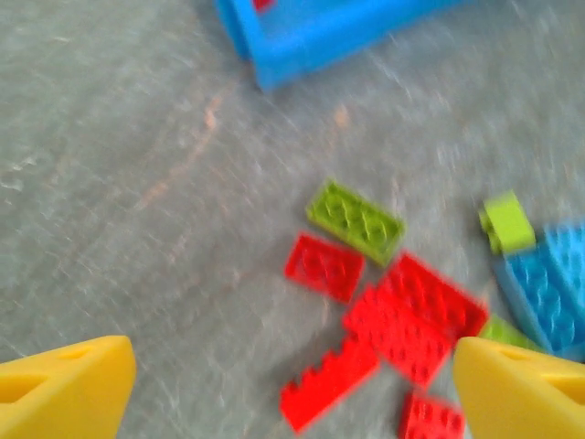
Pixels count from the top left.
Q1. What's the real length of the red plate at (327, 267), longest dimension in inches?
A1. I'd guess 1.9 inches.

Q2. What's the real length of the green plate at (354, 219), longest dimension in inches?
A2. I'd guess 2.6 inches.

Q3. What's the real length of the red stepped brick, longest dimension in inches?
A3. I'd guess 2.5 inches.

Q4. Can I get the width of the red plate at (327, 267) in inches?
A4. It's about 1.3 inches across.

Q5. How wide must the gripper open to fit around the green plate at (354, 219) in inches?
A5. My estimate is 1.3 inches.

